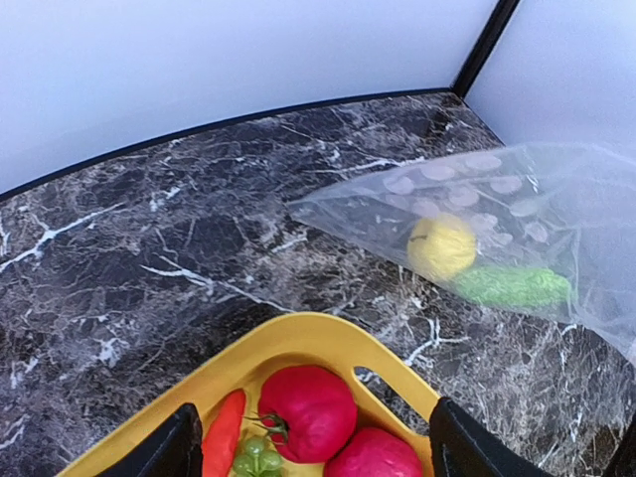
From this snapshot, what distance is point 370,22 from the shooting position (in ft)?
1.447

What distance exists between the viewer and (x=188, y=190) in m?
0.381

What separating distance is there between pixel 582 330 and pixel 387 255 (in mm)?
344

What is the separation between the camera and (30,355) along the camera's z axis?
24.6 centimetres

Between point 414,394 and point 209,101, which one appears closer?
point 414,394

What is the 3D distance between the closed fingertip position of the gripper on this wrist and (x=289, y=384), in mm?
147

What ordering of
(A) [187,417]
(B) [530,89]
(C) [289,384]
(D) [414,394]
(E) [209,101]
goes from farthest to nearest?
1. (B) [530,89]
2. (E) [209,101]
3. (C) [289,384]
4. (D) [414,394]
5. (A) [187,417]

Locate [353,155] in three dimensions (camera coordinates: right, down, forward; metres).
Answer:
(0.061, -0.117, 0.462)

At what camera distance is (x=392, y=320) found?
1.136 ft

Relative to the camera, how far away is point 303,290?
34.5 centimetres

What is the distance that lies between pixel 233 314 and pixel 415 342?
0.624 feet

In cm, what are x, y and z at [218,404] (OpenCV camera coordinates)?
(-7.7, 13.9, 25.8)

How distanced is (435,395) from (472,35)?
67.4 cm

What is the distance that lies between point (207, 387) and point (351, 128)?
41.1 cm

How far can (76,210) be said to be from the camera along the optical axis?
33.7cm

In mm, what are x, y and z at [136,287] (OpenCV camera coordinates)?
(-173, 48, 310)

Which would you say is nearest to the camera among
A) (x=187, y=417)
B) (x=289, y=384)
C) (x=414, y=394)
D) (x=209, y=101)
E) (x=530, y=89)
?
(x=187, y=417)

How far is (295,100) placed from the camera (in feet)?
1.685

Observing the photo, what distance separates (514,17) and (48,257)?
861 millimetres

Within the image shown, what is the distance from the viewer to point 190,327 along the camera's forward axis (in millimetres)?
303

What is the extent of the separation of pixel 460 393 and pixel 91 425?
36.7 cm

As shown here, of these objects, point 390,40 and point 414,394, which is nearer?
point 414,394

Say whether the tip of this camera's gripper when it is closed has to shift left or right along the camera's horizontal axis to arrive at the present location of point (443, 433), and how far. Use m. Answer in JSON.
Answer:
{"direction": "right", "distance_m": 0.036}

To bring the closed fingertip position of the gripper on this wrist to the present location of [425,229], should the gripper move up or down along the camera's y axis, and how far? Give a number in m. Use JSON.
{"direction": "up", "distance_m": 0.065}

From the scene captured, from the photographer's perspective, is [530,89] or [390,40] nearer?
[390,40]

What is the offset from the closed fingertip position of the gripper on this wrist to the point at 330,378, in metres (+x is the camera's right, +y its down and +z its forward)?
(0.013, 0.048, 0.146)

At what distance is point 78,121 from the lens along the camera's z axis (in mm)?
342
